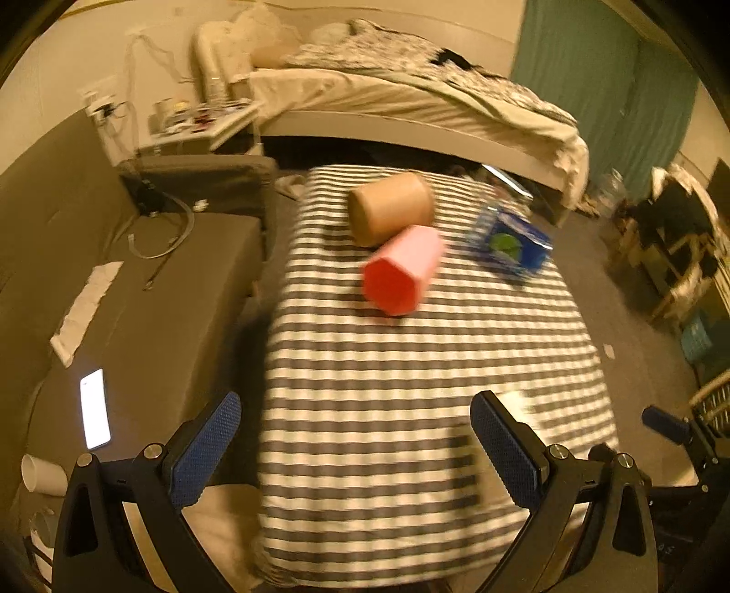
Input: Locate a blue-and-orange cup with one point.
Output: I can't find the blue-and-orange cup in this picture.
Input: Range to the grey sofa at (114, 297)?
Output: Estimated at 499 millimeters.
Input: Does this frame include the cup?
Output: yes
